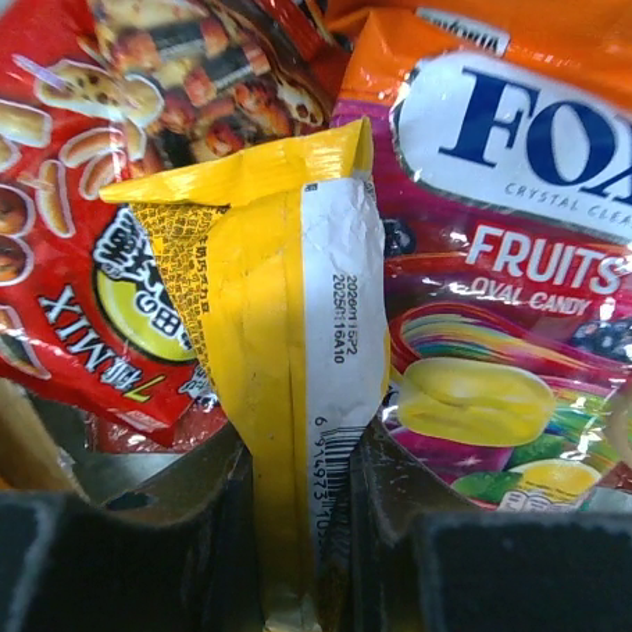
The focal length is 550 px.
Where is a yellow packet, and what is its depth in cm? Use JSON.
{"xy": [270, 264], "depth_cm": 9.7}
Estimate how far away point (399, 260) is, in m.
0.14
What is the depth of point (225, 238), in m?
0.10
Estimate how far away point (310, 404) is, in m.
0.10
